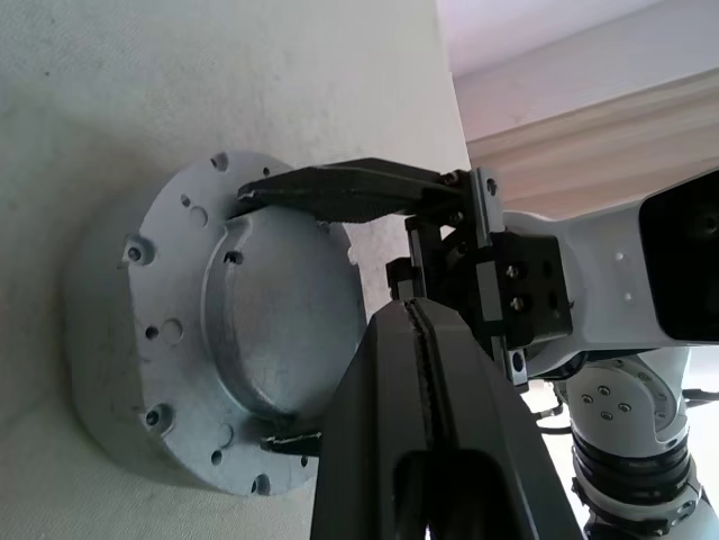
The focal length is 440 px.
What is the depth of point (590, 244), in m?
0.15
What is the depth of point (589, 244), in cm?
15.1
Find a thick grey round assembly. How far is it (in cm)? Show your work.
Location: (216, 326)
Endpoints: (215, 156), (215, 488)
Size in the image = 488 - 156 = 332 px
Physical size: about 8.8 cm
Distance from the camera = focal length * physical size / size in the image = 440 * 8.8 / 332 = 11.7 cm
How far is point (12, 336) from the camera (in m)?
0.10
